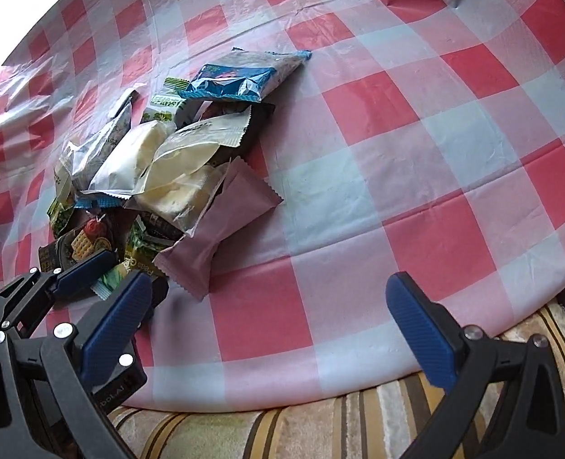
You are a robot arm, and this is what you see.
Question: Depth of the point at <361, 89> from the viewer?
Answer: Around 18.6 centimeters.

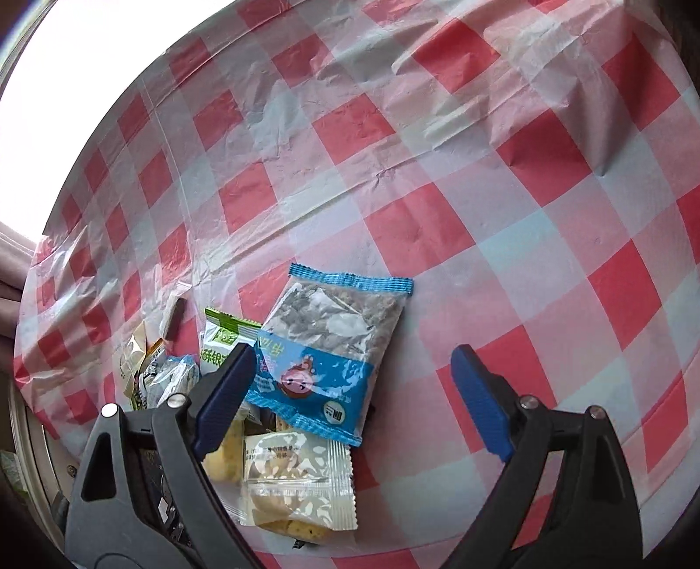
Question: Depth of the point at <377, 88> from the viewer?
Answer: Around 19.8 centimeters.

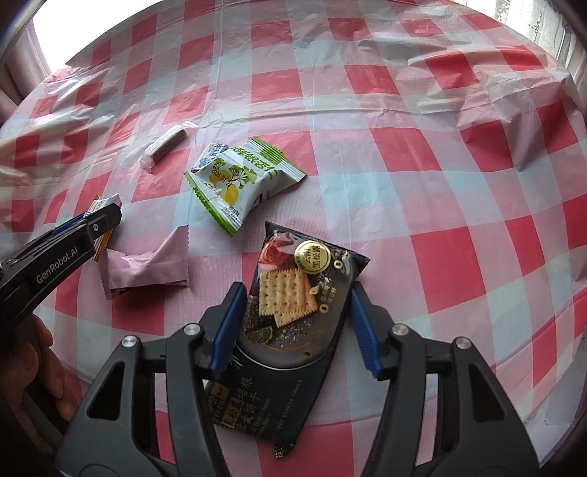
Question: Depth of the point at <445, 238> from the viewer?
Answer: Around 13.9 centimeters.

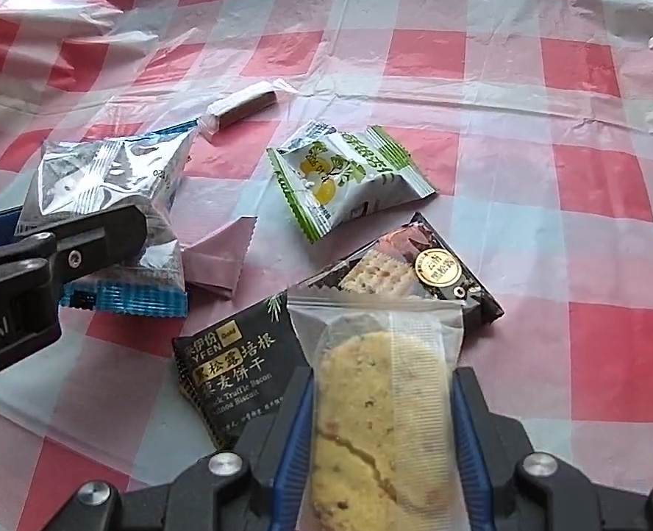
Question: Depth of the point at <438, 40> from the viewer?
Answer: Around 30.1 centimeters.

